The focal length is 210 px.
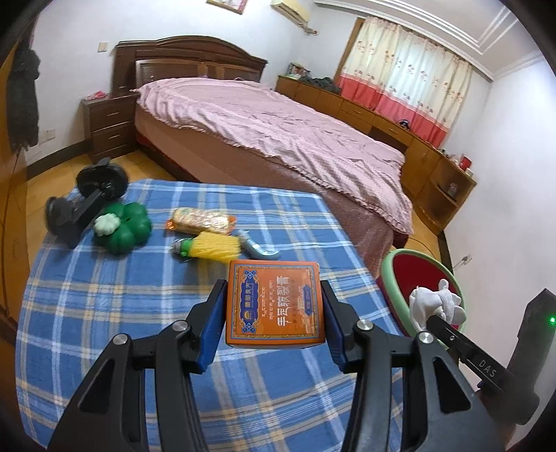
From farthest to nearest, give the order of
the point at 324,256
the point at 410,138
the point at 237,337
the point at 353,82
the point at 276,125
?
the point at 353,82 → the point at 410,138 → the point at 276,125 → the point at 324,256 → the point at 237,337

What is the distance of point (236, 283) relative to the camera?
0.340ft

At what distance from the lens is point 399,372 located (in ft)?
0.703

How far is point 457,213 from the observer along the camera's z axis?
1.700 meters

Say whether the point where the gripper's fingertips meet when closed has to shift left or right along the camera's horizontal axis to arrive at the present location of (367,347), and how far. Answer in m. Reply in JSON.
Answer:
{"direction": "right", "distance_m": 0.033}

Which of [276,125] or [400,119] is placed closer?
[276,125]

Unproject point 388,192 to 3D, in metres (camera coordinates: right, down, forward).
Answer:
(0.459, -0.153, 0.775)

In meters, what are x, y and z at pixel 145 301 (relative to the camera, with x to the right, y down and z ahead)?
(-0.154, 0.085, 0.209)

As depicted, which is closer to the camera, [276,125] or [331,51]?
[276,125]

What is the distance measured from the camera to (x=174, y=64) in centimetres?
139.6

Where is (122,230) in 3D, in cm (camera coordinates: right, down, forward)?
(-20.8, 0.1, 23.6)

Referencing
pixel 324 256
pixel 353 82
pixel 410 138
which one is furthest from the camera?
pixel 353 82

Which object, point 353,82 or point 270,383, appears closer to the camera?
point 270,383

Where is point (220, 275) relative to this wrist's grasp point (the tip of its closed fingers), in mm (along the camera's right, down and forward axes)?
(-73, 25, 140)

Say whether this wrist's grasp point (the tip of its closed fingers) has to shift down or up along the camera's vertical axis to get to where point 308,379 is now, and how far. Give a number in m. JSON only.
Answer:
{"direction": "down", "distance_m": 0.133}

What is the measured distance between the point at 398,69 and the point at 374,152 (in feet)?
7.559

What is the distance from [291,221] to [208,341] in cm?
33.7

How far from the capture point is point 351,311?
88mm

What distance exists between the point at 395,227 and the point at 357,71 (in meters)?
2.989

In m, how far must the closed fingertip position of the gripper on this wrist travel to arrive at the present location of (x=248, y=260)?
0.030

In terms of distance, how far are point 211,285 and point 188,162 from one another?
1.071m

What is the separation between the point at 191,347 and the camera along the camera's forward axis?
0.068 metres

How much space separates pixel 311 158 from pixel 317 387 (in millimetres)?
834

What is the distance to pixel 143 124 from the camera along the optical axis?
47.73 inches

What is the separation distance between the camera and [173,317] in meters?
0.209

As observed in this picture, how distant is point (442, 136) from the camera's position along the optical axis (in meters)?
2.206

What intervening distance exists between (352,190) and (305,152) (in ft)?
0.870
